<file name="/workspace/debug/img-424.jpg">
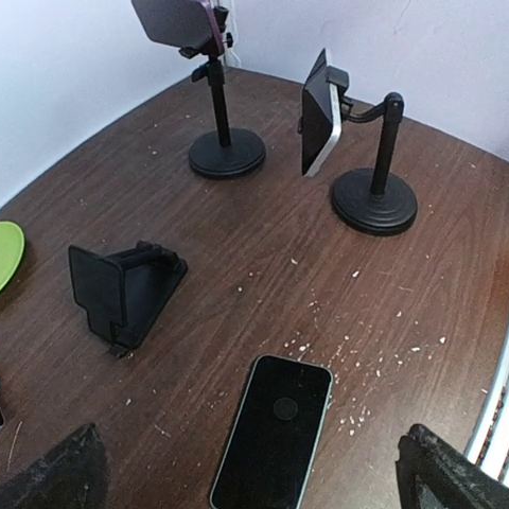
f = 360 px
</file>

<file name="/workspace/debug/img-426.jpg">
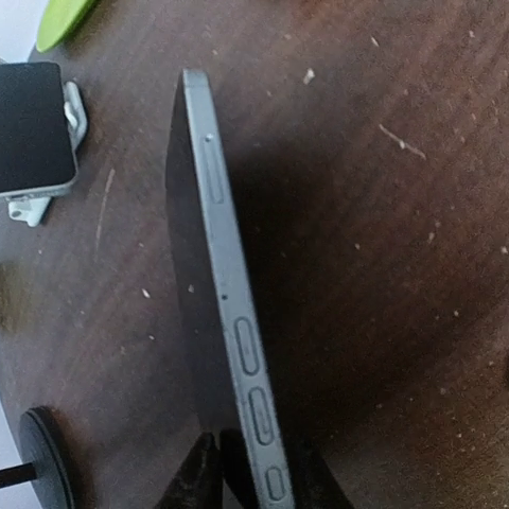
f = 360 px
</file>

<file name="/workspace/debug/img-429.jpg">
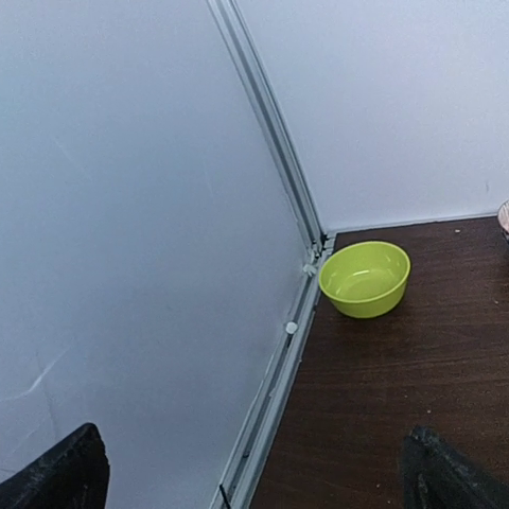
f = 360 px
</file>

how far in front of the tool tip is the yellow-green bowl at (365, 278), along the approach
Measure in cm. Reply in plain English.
About 34.6 centimeters, forward only.
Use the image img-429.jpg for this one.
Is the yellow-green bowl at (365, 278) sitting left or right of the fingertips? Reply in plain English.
Right, that's it.
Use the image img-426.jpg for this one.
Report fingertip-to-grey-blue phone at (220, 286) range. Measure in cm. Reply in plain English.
About 5.5 centimeters from the grey-blue phone at (220, 286).
